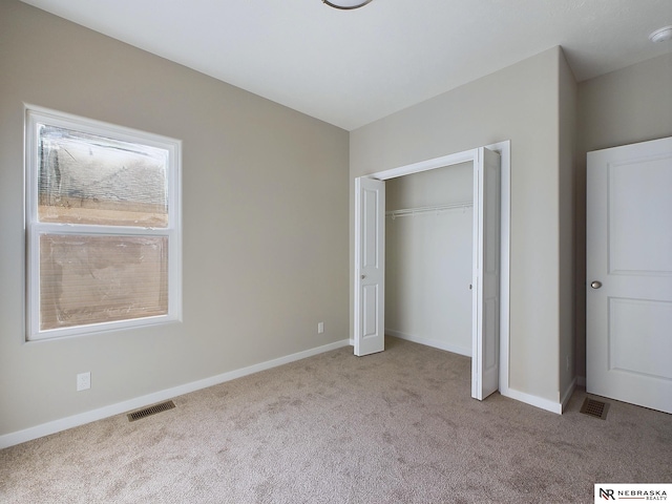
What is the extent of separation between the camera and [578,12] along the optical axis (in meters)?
2.16

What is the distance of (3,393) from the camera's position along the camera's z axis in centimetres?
208

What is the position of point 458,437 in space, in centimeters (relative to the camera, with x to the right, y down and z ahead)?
(84, 128, 219)

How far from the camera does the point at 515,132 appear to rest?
9.12ft

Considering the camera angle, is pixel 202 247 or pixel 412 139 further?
pixel 412 139

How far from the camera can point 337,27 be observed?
2346mm

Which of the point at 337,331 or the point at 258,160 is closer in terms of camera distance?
the point at 258,160

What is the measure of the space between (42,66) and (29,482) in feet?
8.61

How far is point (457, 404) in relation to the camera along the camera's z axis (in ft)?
8.70

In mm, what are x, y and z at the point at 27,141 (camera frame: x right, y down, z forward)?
(-2120, -762, 2186)

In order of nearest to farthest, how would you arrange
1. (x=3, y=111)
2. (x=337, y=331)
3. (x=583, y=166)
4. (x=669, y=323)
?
(x=3, y=111)
(x=669, y=323)
(x=583, y=166)
(x=337, y=331)

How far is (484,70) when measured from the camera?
9.52 feet

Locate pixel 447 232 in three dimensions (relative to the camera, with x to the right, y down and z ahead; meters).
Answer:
(1.44, -0.25, 4.09)

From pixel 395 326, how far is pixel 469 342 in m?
1.15

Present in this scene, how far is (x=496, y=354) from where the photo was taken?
9.51 feet

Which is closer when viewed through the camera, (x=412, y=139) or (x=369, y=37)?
(x=369, y=37)

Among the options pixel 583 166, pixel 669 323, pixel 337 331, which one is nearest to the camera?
pixel 669 323

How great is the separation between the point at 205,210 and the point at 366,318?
2.21m

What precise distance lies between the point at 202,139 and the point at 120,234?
3.65 feet

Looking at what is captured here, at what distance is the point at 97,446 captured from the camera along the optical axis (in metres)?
2.09

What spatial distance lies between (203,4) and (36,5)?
1149 millimetres

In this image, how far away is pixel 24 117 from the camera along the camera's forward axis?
7.06 feet

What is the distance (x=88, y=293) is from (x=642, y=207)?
4.48m
